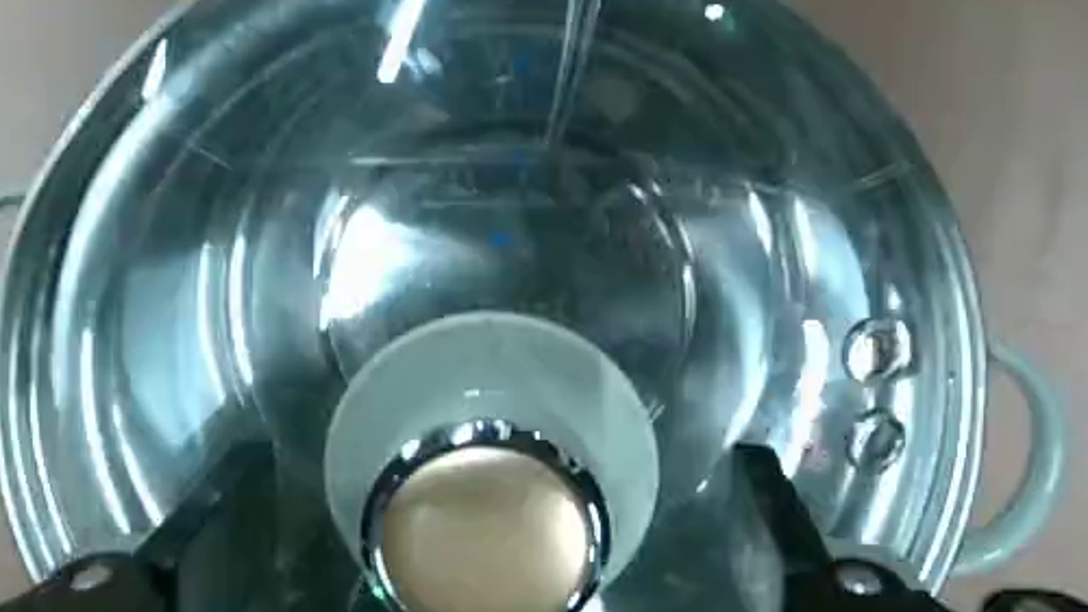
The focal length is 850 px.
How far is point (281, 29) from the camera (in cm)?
19.8
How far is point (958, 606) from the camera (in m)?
0.361
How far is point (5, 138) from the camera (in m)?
0.329
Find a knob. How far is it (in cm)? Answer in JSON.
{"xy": [484, 517], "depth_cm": 13.2}
